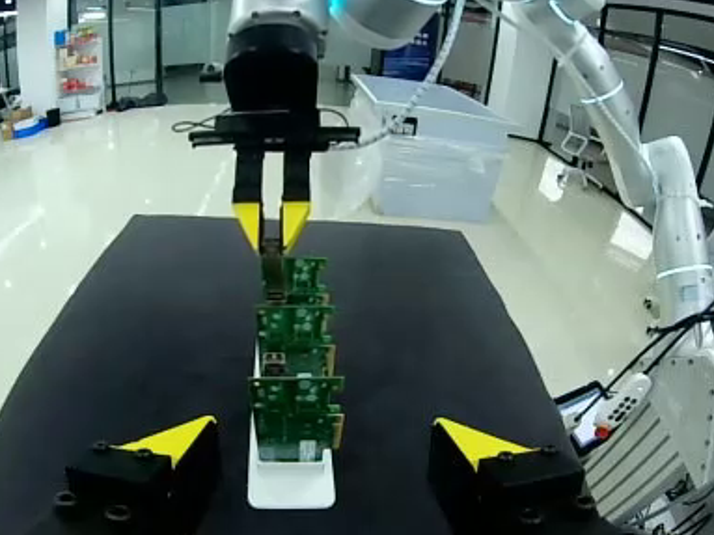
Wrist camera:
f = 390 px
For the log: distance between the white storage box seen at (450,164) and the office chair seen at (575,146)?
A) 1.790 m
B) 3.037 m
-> B
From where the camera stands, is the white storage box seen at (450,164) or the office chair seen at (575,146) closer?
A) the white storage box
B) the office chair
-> A
